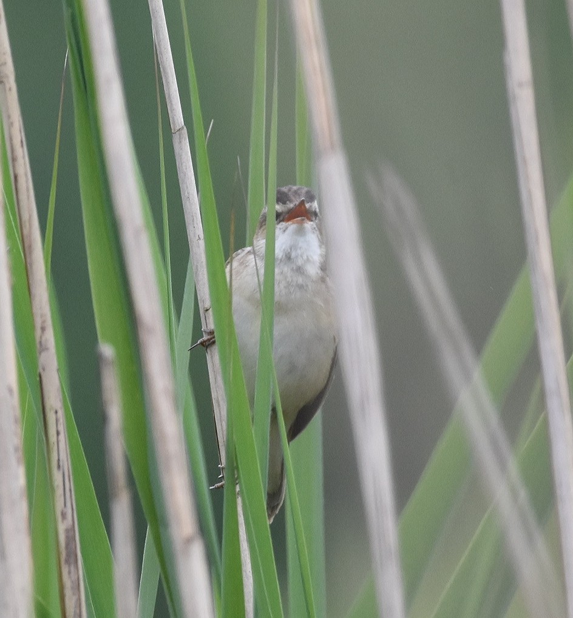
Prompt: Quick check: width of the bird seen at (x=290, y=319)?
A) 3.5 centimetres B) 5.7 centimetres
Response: A

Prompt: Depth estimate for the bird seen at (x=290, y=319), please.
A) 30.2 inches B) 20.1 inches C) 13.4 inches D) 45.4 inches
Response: B

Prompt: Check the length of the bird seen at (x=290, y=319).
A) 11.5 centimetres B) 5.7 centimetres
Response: A

